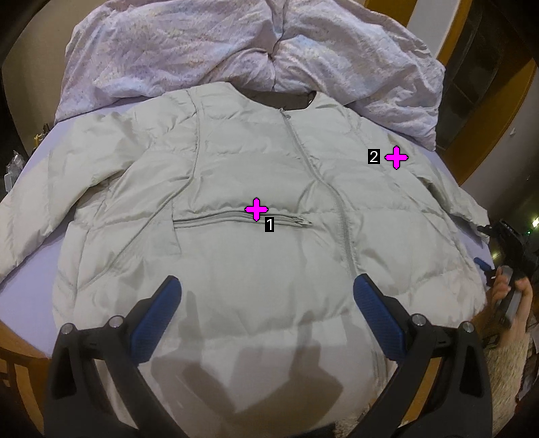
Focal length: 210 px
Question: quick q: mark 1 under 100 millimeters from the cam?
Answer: no

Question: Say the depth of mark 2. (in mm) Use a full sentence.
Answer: Mark 2 is at a depth of 343 millimeters.

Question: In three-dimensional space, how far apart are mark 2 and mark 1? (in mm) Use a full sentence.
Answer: A string stretched from mark 2 to mark 1 would measure 334 millimeters.

